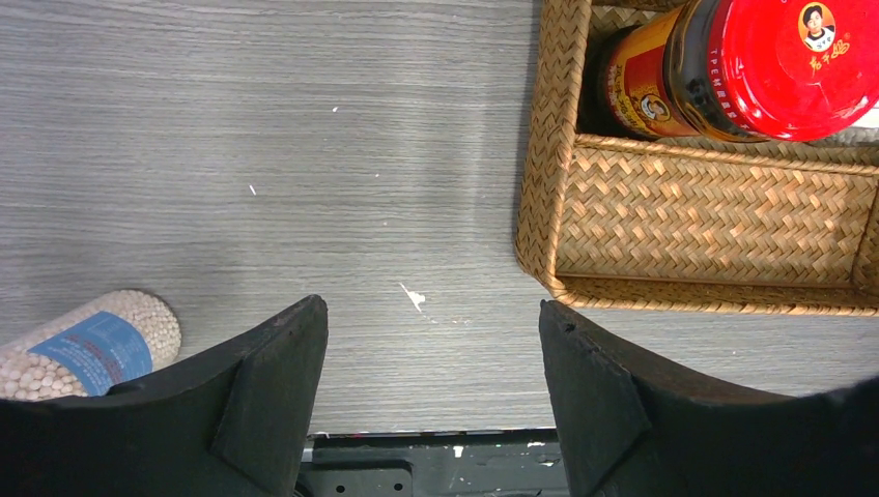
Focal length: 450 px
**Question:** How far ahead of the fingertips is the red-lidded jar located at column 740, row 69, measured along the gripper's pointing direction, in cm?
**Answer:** 5.6 centimetres.

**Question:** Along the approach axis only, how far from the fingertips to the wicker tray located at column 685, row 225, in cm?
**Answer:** 12.3 centimetres.

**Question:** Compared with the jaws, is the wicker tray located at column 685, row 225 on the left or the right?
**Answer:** Right.

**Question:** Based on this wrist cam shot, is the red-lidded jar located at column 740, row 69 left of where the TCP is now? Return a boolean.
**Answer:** False

